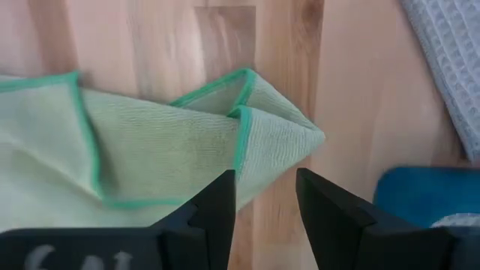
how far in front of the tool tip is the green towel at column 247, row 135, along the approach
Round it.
4 centimeters in the pointing direction.
